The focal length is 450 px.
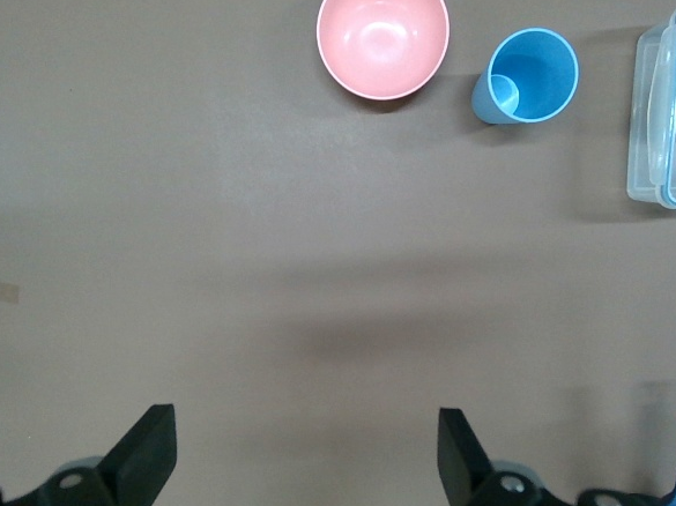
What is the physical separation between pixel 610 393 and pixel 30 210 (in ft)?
2.466

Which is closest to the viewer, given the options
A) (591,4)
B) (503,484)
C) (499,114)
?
(503,484)

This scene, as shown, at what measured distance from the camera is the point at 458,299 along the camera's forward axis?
0.543m

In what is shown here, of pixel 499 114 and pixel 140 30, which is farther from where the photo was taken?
pixel 140 30

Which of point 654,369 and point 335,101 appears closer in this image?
point 335,101

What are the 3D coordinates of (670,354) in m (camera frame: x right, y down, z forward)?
(0.413, 0.126, 0.547)

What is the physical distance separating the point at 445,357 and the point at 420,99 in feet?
1.020

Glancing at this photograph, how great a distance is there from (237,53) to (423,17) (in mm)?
210

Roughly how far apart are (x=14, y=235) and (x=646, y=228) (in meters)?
0.764

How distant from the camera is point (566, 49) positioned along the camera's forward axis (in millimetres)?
402

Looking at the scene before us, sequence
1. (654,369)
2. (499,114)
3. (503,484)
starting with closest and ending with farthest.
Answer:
(503,484)
(499,114)
(654,369)

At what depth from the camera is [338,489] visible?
1.905ft

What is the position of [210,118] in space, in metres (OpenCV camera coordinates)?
(-0.148, -0.157, 0.521)

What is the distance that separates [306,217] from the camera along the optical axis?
53.3cm

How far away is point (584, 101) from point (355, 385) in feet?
1.420

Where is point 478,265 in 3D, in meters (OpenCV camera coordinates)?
(0.170, 0.015, 0.537)

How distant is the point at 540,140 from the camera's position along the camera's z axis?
0.516 metres

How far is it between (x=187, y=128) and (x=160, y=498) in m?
0.480

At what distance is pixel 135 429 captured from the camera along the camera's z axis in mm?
130

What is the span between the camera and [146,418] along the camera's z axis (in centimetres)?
13.6

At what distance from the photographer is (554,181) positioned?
20.56 inches

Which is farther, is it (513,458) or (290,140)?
(513,458)

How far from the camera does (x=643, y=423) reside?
560mm
